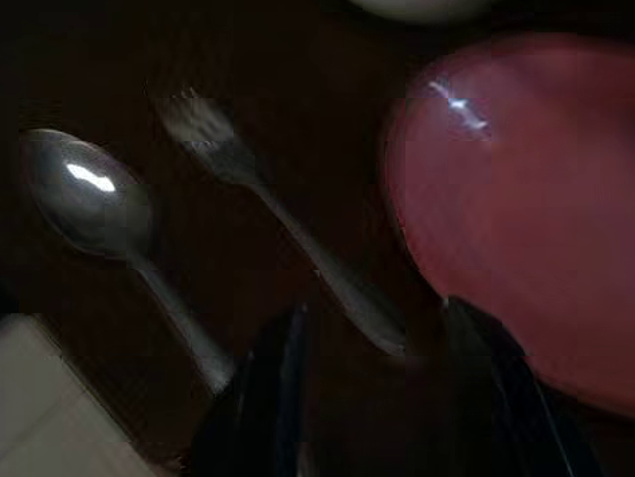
Input: 12 centimetres — is the spot at (517, 131) closer than that to the camera?
Output: no
Input: What's the front-to-back distance from the spot at (552, 415) to the spot at (145, 394), relative to the camera (cm)?
Output: 16.1
Input: If I'm looking through this camera, how far away is the spot at (483, 203) (cm)?
Output: 26.6
